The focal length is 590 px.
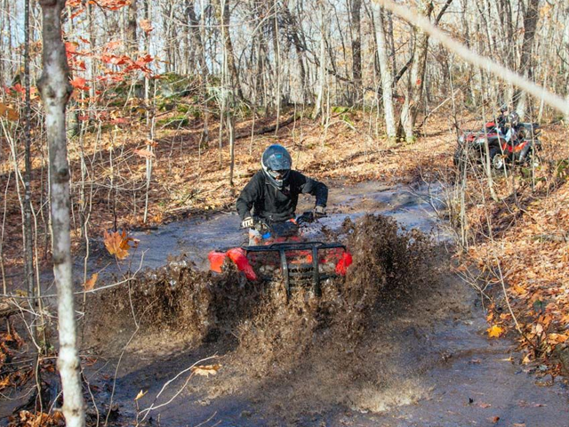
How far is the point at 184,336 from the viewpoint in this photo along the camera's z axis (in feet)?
25.6

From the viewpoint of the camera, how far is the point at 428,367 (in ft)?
22.0

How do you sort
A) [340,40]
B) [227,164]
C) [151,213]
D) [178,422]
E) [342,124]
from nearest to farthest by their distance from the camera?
1. [178,422]
2. [151,213]
3. [227,164]
4. [342,124]
5. [340,40]

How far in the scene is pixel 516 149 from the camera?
15260 mm

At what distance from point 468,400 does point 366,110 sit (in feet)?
93.4

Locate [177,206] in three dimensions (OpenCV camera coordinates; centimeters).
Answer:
(-305, -19, 1683)

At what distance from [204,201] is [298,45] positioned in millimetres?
15038

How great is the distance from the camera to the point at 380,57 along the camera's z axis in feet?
78.0

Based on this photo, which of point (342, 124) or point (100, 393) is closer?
point (100, 393)

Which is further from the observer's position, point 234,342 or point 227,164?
point 227,164

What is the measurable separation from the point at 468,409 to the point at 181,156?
18.7 meters

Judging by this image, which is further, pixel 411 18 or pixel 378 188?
pixel 378 188

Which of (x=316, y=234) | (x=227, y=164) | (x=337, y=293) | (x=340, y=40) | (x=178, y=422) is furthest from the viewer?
(x=340, y=40)

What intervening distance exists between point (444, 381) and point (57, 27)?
5348mm

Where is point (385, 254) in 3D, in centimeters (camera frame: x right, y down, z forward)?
(157, 65, 923)

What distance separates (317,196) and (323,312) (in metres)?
2.19

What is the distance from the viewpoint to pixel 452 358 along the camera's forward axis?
6.92 metres

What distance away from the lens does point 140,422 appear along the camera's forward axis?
5.08 metres

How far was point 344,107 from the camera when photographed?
33.2 metres

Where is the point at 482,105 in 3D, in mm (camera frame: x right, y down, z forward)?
(3217, -1757, 9627)

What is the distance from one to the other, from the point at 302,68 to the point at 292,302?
3004 cm

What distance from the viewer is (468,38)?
10.7 metres

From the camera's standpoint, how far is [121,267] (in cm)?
1128
